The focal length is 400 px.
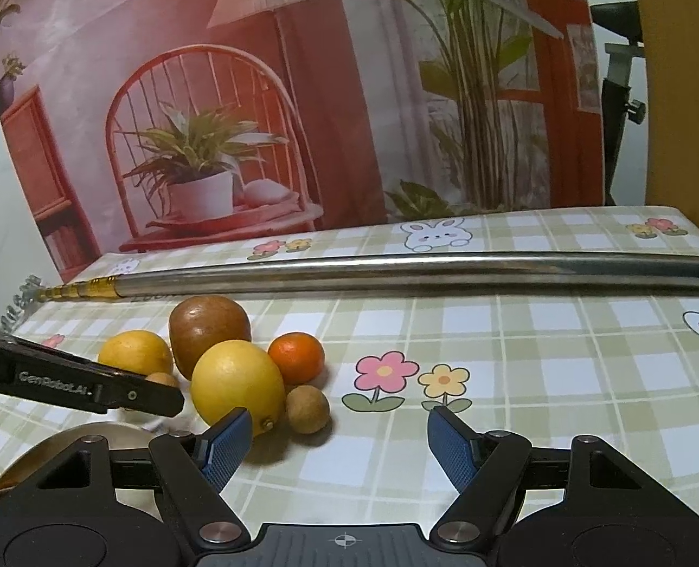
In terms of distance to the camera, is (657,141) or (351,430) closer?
(351,430)

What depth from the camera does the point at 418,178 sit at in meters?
0.664

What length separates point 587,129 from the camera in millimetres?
551

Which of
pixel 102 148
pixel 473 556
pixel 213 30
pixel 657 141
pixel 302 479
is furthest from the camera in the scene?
pixel 102 148

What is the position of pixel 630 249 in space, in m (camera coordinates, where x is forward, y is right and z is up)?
(0.327, 0.274, 0.039)

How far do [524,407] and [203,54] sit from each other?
69.8 centimetres

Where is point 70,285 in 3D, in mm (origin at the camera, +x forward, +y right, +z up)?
(504, -416, 6)

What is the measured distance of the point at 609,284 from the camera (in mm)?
274

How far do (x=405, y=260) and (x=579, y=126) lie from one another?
0.464 meters

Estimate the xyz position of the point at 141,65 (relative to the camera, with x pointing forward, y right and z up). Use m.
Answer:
(0.603, -0.378, 0.415)

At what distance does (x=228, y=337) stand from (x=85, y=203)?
0.759m

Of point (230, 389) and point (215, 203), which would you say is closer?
point (230, 389)

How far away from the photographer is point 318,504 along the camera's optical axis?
184 millimetres

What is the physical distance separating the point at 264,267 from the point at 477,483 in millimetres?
331

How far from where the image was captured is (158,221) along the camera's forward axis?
2.554 ft

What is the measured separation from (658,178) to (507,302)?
355mm

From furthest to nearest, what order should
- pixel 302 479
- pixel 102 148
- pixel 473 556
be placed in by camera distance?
pixel 102 148
pixel 302 479
pixel 473 556

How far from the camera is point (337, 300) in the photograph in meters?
0.352

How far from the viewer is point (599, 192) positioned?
594 millimetres

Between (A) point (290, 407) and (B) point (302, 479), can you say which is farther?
(A) point (290, 407)

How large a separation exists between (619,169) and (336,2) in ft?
2.346

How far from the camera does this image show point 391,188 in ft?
2.238

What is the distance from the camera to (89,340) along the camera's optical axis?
0.386 meters
